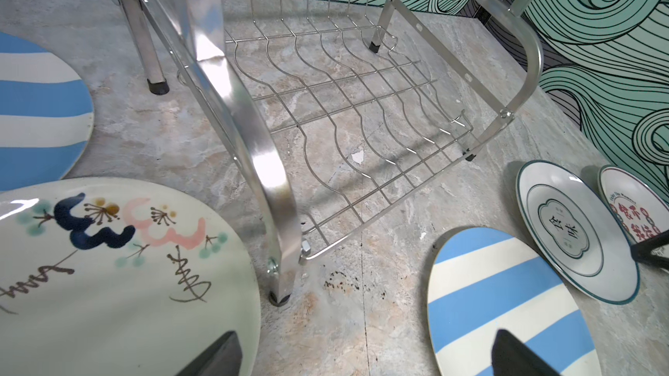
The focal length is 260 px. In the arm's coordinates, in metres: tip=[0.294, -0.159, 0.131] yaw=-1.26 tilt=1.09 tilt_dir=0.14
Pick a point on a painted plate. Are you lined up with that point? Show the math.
Painted plate: at (101, 274)
Where the gripper would land, going straight down: (310, 362)
Gap right in the picture ≈ -0.142 m
Gap up in the picture ≈ 0.044 m
Picture right, in the arm's axes = (cos(yaw), sin(yaw)) = (cos(-1.26), sin(-1.26)) = (0.306, -0.952)
Picture up, in the arm's axes = (-sin(yaw), cos(yaw)) = (0.952, 0.306)
Move = gap right × picture right + gap up × picture up = -0.142 × (0.306, -0.952) + 0.044 × (0.952, 0.306) = (-0.002, 0.149) m
Target = tip + move = (0.294, -0.159) + (-0.002, 0.149) = (0.292, -0.010) m
Distance to move = √((-0.002)² + 0.149²) = 0.149 m
Lined up (within 0.02 m)? 0.149 ≥ 0.02, so no
